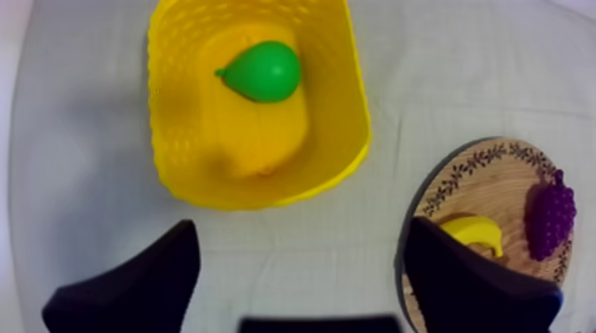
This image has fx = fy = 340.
Say the depth of the cloth located at (461, 80). (Unit: cm)
43.5 centimeters
Order point (555, 147) and the yellow basket located at (350, 133) by distance to the camera: which is closest?
the yellow basket located at (350, 133)
How far from the camera would you say the pear located at (263, 71) is (cm)?
33.8 centimeters
When you look at this picture and think about how far things are from the camera, which would you say is nearer, point (528, 112) or point (331, 67)?
point (331, 67)
Along the viewing direction, how far away is point (572, 265) (cm)?
42.4 centimeters
distance camera point (101, 168)
(Unit: cm)
39.0 centimeters
Depth estimate for point (524, 245), please. (Unit: cm)
42.1 centimeters
